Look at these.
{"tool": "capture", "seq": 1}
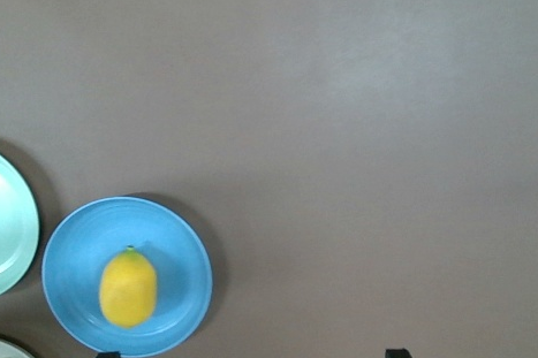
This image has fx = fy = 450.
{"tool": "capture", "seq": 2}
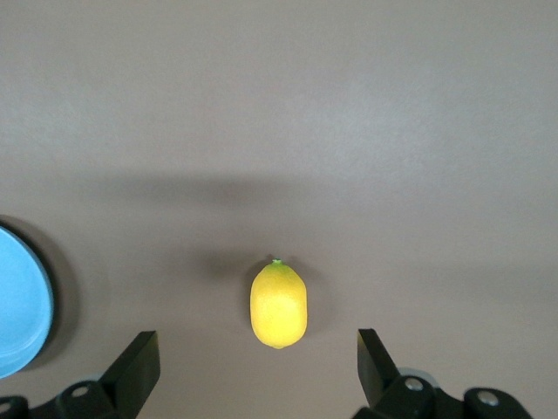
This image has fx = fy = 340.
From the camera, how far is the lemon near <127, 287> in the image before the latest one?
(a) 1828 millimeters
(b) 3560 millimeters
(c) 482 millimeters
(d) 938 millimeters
(c) 482 millimeters
